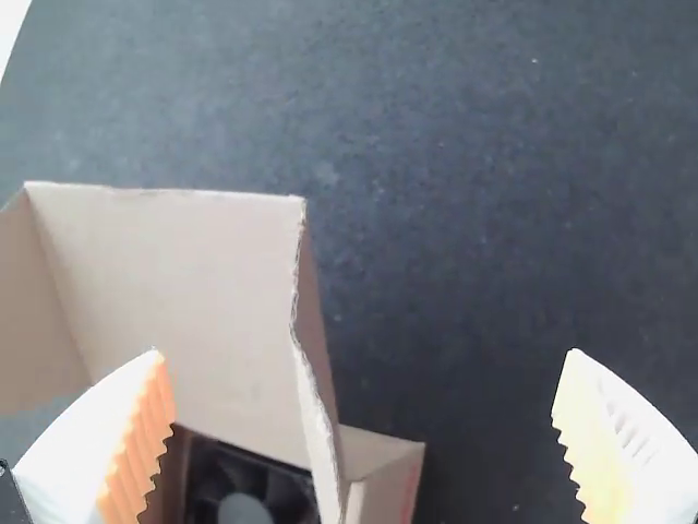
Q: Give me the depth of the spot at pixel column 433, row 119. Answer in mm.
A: approximately 334 millimetres
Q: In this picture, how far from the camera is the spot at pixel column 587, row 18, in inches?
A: approximately 11.8 inches
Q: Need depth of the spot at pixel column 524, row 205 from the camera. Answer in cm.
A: approximately 30.9 centimetres
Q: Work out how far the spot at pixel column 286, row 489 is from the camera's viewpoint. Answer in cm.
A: approximately 34.2 centimetres
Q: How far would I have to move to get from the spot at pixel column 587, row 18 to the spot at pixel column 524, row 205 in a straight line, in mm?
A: approximately 125 millimetres
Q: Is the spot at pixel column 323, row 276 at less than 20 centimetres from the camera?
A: no
